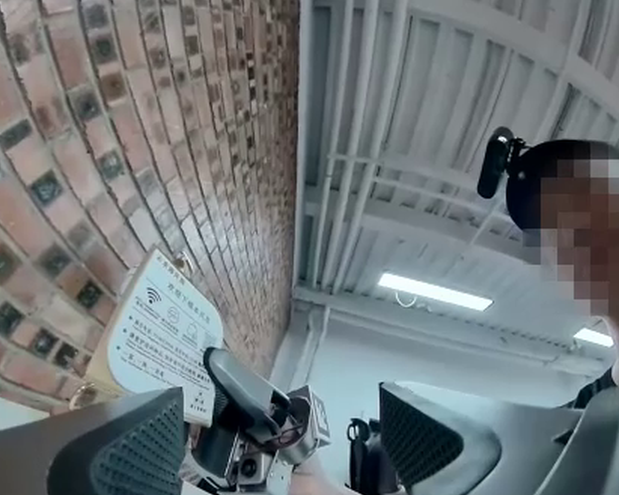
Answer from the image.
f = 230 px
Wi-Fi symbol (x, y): x=152, y=294
